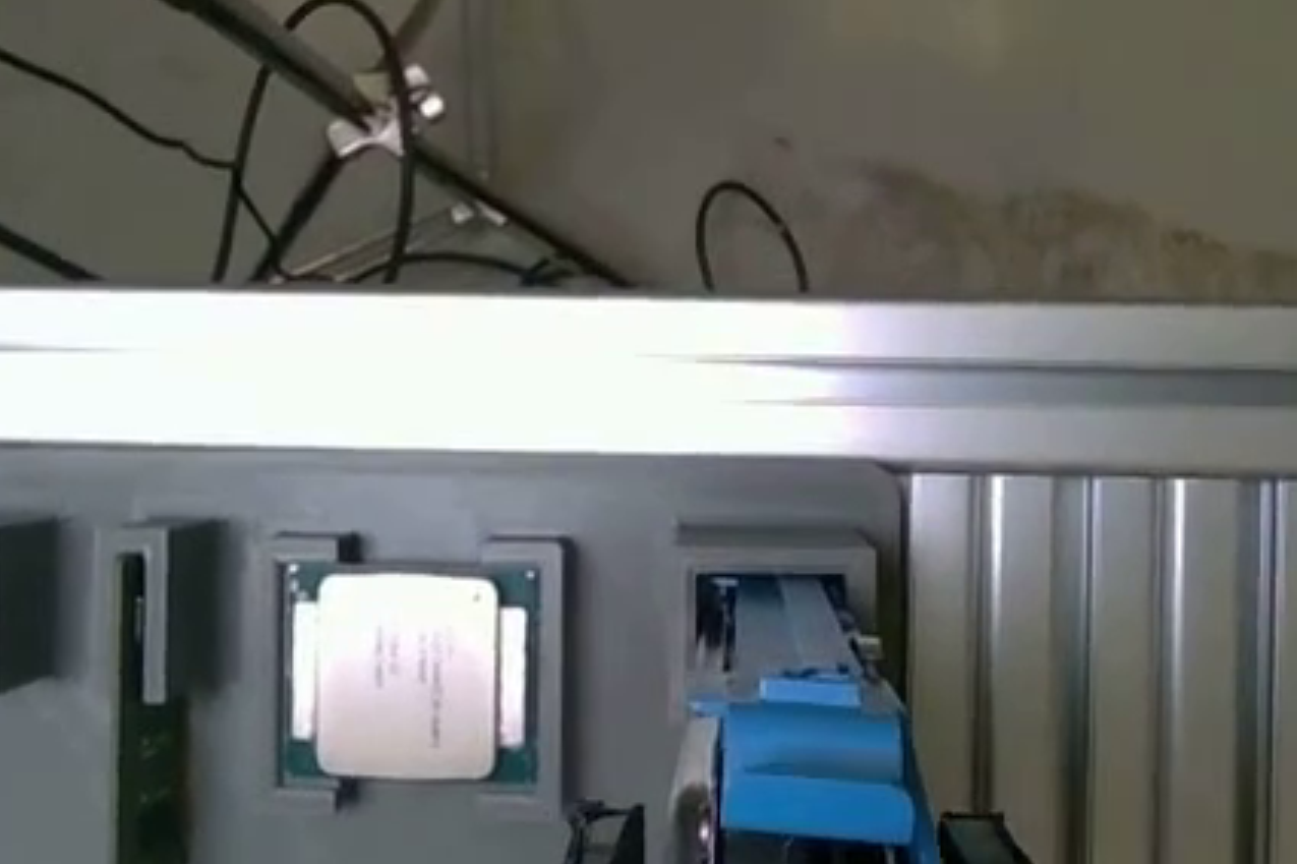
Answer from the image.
1. I need the width of the square silver CPU chip at x=407, y=642.
38 millimeters
